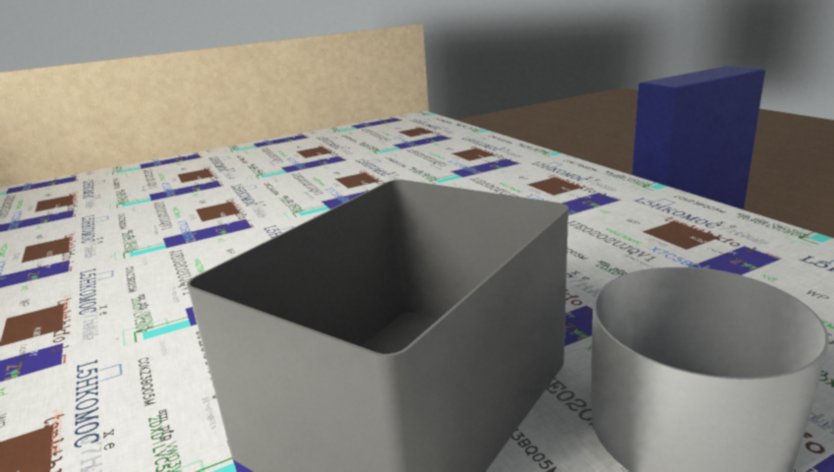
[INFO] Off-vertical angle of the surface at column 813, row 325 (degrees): 0 degrees
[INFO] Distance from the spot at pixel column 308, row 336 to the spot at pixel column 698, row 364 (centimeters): 33.8 cm
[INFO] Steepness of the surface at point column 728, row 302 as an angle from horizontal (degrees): 89 degrees
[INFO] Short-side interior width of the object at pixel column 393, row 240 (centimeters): 17.5 cm
